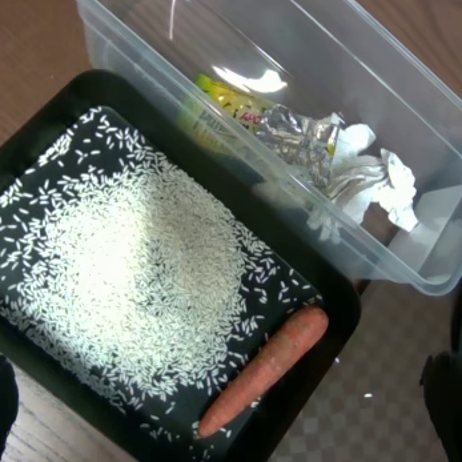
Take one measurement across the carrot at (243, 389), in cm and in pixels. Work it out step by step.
Physical size ≈ 12.8 cm
Edges: (198, 435), (322, 311)
Size in pixels = √((322 − 198)² + (435 − 311)²) = 175 px
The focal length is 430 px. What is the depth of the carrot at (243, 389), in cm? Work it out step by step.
Distance = focal length × physical size ÷ size in pixels = 430 × 12.8 ÷ 175 = 31.5 cm
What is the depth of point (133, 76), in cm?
29.5
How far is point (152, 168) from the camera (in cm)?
33.9
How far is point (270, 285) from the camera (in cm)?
34.8
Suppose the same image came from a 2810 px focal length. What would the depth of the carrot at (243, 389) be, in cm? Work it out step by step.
Distance = focal length × physical size ÷ size in pixels = 2810 × 12.8 ÷ 175 = 205.5 cm
